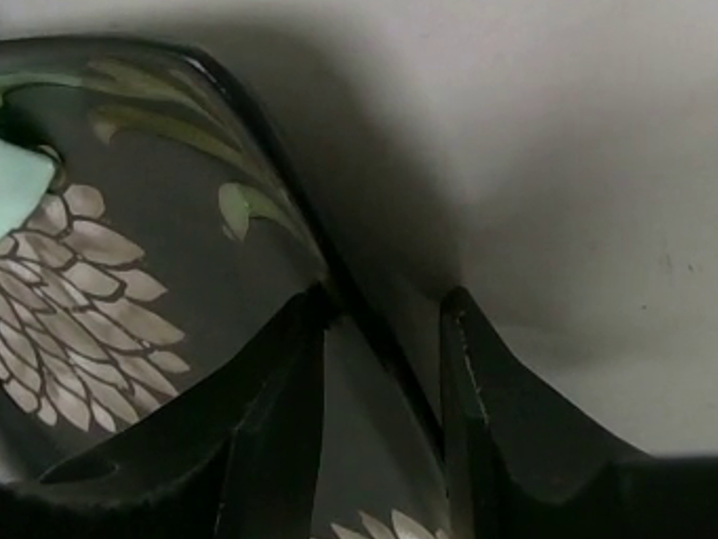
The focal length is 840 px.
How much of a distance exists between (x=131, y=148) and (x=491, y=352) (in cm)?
7.8

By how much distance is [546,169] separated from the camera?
0.121 metres

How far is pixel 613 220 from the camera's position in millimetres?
122

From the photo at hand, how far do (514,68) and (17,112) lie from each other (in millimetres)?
95

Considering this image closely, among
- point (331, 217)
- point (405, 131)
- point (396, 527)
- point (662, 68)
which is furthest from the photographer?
point (396, 527)

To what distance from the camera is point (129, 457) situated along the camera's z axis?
3.06 inches

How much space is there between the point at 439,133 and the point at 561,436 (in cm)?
5.9

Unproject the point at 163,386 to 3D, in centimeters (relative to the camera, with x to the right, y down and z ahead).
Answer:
(-4.5, 2.6, 19.8)

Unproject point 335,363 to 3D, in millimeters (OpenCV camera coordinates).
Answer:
(-4, 17, 156)

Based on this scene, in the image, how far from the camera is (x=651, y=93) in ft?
0.346

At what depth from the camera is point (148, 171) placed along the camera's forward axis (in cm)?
15.2

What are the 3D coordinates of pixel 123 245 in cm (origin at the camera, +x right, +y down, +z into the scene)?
(-4.8, -0.5, 17.2)

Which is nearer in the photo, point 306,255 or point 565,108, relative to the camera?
point 565,108

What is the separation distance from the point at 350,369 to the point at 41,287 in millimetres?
81

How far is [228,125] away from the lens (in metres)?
0.128

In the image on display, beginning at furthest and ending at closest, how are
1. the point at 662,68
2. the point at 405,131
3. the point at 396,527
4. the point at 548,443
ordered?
the point at 396,527 > the point at 405,131 > the point at 662,68 > the point at 548,443

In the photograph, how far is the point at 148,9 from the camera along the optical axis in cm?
13.5

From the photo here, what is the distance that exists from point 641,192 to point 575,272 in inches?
0.80

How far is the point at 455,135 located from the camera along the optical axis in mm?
125

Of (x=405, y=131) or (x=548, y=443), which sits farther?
(x=405, y=131)

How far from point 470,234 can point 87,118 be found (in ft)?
0.233

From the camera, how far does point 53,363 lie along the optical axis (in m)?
0.210

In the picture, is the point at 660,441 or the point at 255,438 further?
the point at 660,441
